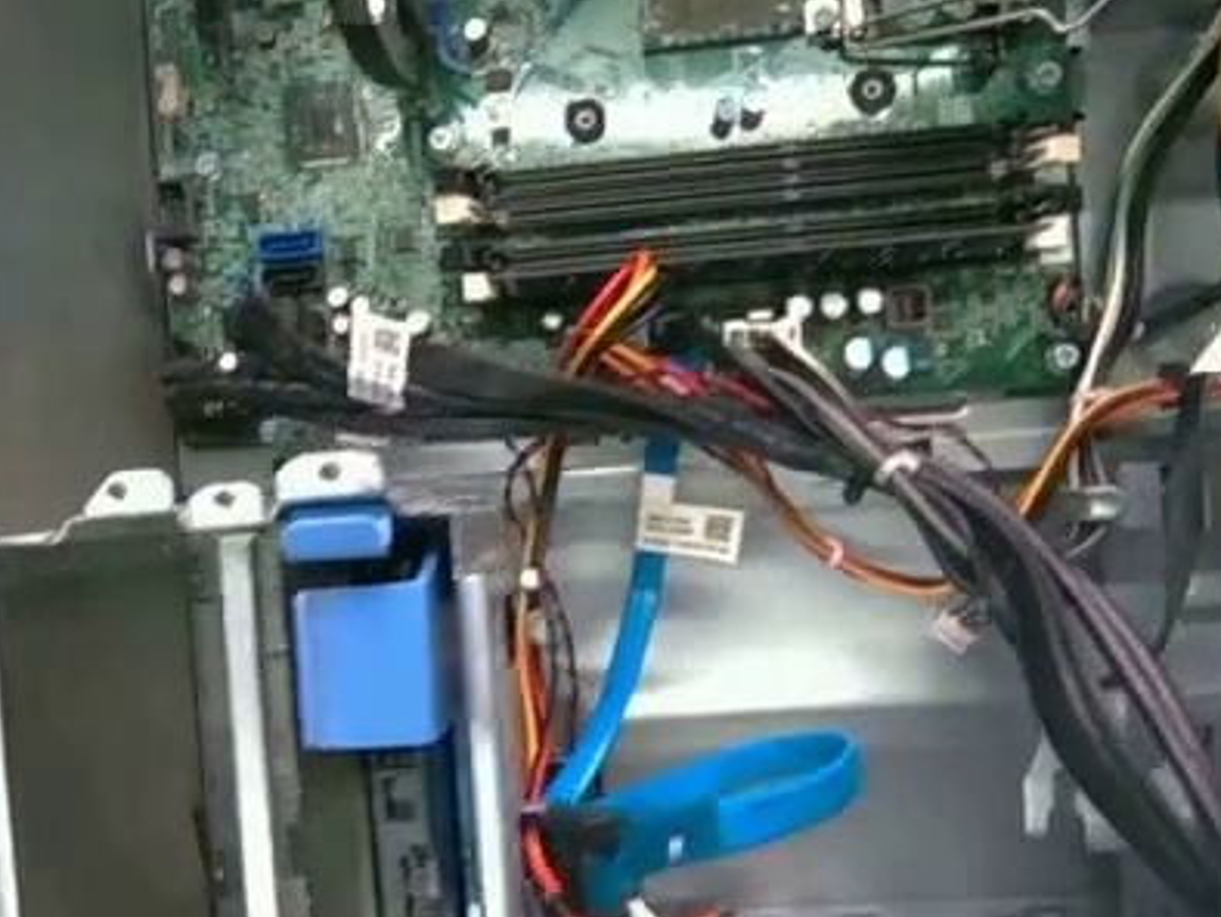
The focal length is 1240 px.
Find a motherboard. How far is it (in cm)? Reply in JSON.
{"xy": [494, 38], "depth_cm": 33.3}
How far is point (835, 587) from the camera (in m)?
0.343
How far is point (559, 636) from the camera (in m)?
0.324
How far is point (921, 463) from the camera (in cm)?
26.5
